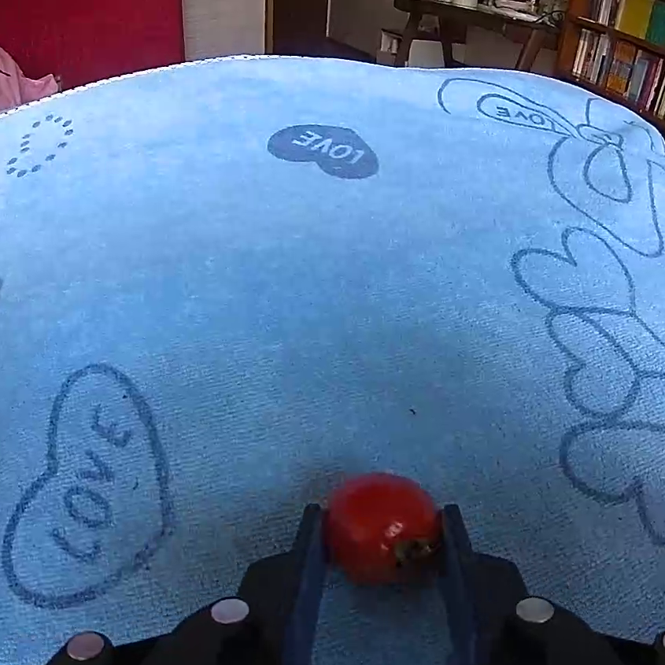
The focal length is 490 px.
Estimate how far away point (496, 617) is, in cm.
7.8
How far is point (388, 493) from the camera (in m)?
0.116
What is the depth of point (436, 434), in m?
0.153
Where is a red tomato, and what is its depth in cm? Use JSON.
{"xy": [381, 522], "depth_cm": 11.0}
